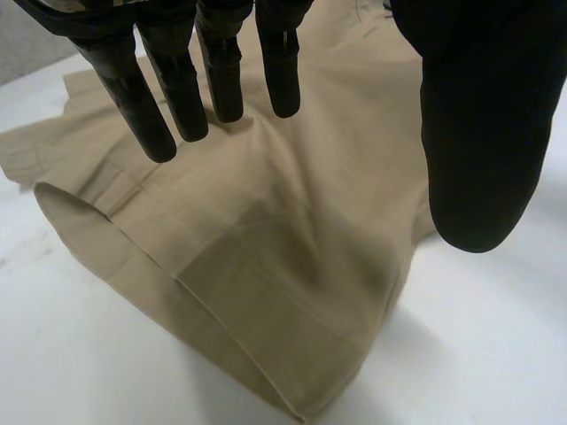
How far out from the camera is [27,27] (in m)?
0.626

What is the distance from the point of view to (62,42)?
0.665 meters

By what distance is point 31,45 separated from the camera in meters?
0.642

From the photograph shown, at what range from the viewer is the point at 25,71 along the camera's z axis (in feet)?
2.143

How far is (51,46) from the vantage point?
659 millimetres

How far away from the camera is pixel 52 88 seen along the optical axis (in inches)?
22.77
